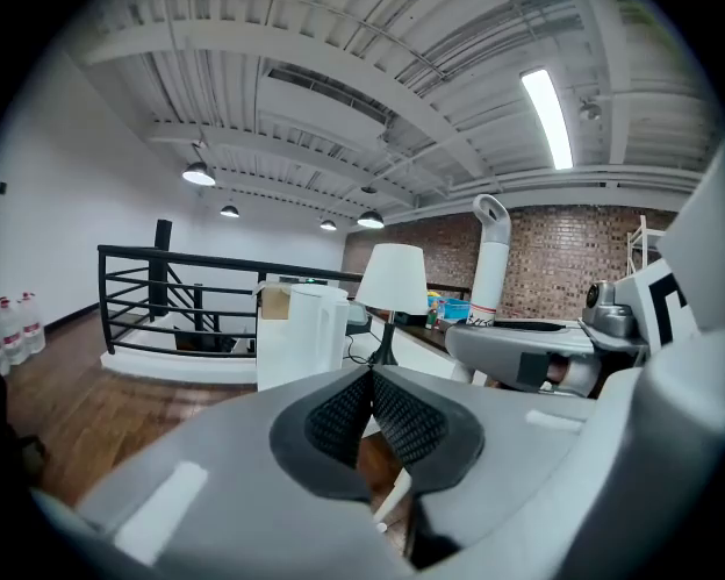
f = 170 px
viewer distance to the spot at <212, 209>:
390 centimeters
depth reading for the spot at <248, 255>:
472 centimeters
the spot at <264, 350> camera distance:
48 centimeters
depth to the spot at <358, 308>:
82 centimeters
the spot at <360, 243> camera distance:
608 centimeters
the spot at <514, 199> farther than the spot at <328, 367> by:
171 centimeters
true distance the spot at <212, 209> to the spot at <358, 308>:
585 centimeters
